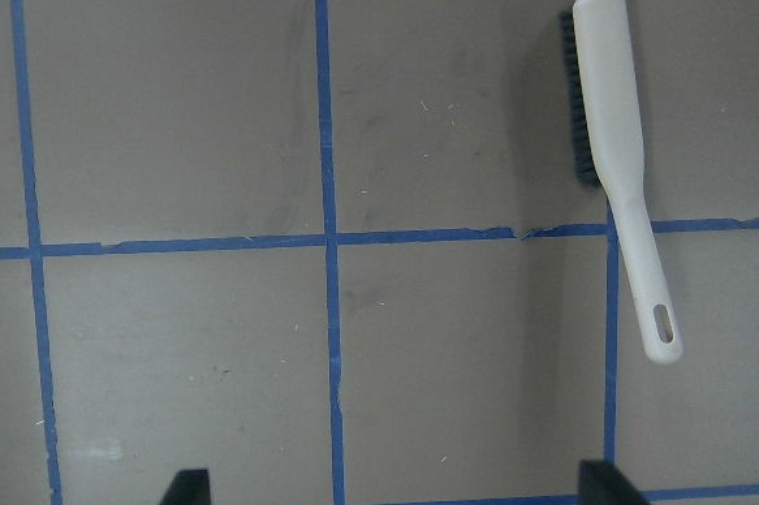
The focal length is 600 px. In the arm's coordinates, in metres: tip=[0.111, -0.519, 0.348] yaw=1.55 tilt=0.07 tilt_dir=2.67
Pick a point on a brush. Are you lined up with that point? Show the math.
Brush: at (607, 136)
Spot straight below the gripper: (350, 312)
Error right in the image ≈ 0.192 m
Error up in the image ≈ 0.136 m
Image right, in the arm's axes = (cos(yaw), sin(yaw)) = (cos(1.55), sin(1.55)) = (0.021, 1.000)
Image up, in the arm's axes = (-sin(yaw), cos(yaw)) = (-1.000, 0.021)
Move = error right * image right + error up * image up = 0.192 * (0.021, 1.000) + 0.136 * (-1.000, 0.021) = (-0.132, 0.195) m
Goal = tip + move = (0.111, -0.519) + (-0.132, 0.195) = (-0.021, -0.324) m
Distance to move = sqrt((-0.132)^2 + 0.195^2) = 0.235 m
Lined up (within 0.02 m)? 0.235 >= 0.02, so no
